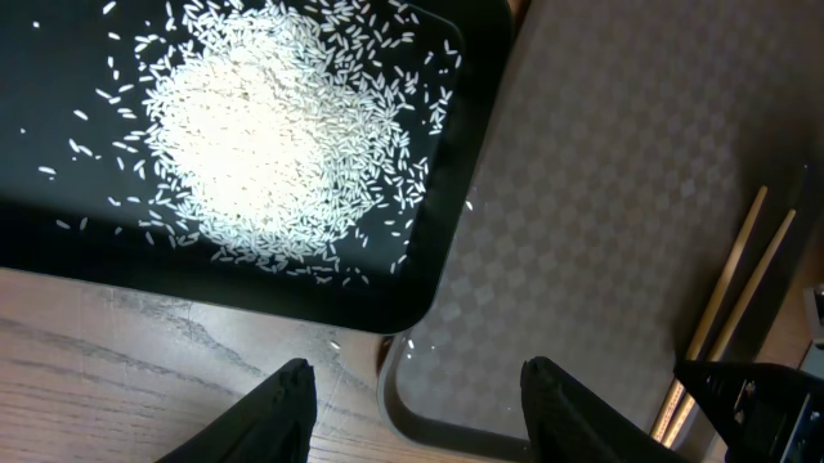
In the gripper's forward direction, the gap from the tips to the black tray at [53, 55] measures 5.4 in.
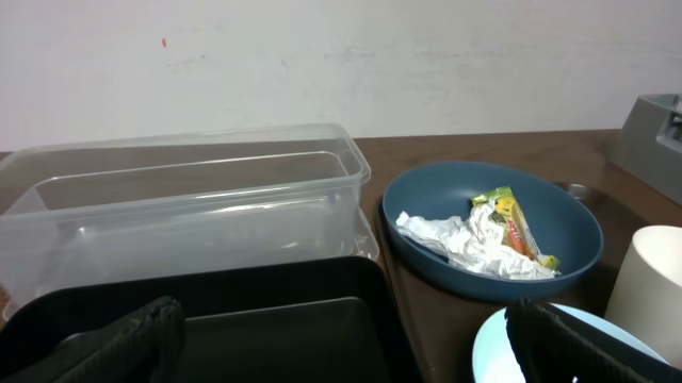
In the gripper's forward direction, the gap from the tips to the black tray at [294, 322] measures 5.3 in.
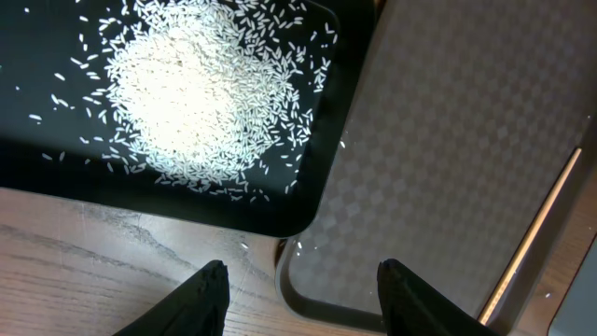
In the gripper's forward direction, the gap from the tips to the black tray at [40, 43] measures 5.3 in.
